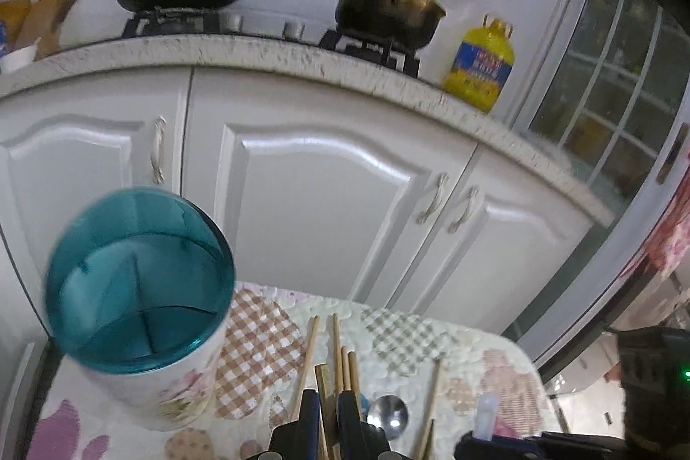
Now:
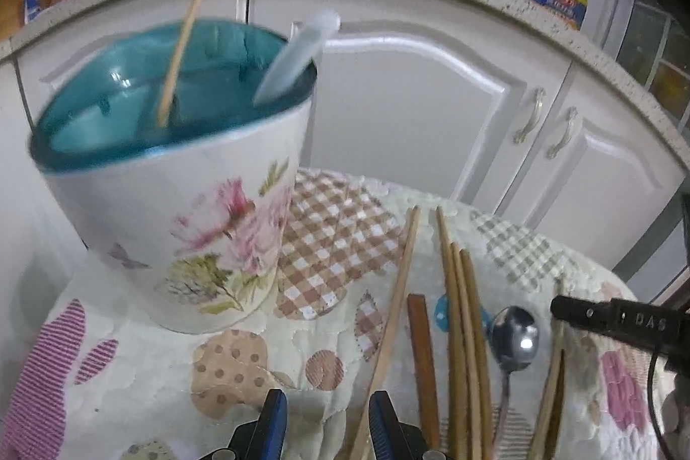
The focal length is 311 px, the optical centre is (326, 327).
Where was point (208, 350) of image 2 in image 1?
[174, 443]
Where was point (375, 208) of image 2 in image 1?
[283, 321]
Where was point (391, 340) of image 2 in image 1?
hidden
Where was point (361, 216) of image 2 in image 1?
[273, 330]
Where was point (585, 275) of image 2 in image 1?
[466, 349]
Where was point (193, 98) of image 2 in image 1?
[148, 257]
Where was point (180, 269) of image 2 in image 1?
[161, 407]
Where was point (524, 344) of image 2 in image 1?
[393, 423]
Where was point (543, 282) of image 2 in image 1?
[422, 365]
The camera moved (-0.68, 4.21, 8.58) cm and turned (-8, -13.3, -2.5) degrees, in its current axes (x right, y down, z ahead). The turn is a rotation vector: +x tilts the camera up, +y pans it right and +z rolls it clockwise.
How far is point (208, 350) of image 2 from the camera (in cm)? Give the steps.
Match in image 1: (174, 443)
Lens distortion: too large to triangulate
Depth ≈ 15.4 cm
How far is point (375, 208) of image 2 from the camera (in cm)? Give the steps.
Match in image 1: (283, 321)
Lens distortion: too large to triangulate
Depth ≈ 22.8 cm
